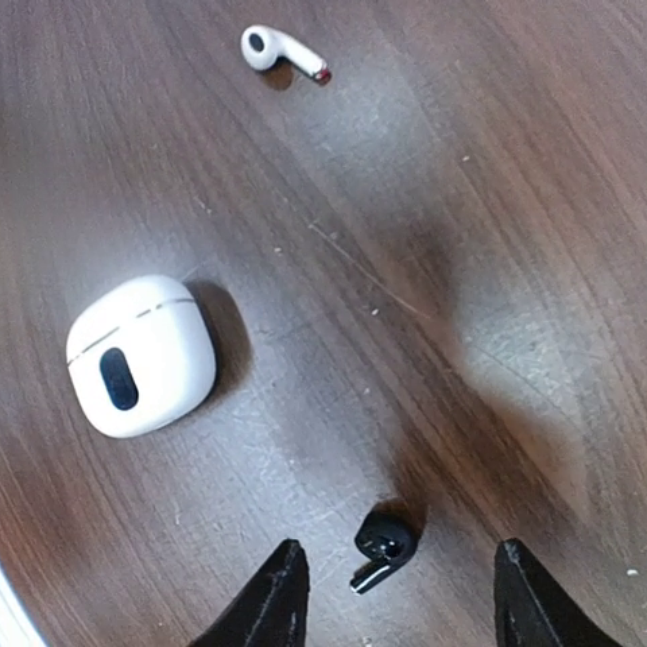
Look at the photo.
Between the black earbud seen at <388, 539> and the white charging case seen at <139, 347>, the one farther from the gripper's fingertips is the white charging case.
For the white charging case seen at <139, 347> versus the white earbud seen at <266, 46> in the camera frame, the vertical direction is down.
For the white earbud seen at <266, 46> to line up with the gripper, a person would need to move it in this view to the right.
